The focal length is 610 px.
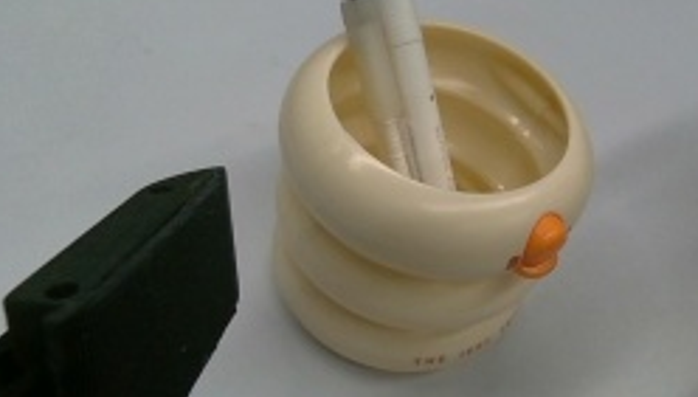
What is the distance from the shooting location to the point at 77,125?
295mm

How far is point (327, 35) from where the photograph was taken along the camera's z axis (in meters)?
0.361

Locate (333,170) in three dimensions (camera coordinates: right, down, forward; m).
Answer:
(-0.004, -0.008, 0.173)

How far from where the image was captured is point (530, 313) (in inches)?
10.14

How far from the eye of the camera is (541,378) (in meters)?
0.239

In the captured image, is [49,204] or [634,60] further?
[634,60]

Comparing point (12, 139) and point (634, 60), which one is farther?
point (634, 60)

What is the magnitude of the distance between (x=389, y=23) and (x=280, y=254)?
0.095m

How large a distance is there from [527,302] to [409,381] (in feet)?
0.217

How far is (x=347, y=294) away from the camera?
19.7 cm

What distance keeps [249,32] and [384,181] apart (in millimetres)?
215

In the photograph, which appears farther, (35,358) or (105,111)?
(105,111)

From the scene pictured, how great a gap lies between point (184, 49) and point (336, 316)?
0.188 meters

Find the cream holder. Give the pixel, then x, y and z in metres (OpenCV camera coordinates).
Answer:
(437, 218), at (0.024, 0.005, 0.165)

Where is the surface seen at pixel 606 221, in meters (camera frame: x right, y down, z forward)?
(0.132, 0.012, 0.296)

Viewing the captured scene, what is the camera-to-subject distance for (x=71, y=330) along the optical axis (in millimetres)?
68

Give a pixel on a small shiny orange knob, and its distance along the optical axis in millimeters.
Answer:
[541, 243], 169 millimeters

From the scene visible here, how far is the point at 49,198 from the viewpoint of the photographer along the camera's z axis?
268mm

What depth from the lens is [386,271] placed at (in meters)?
0.183
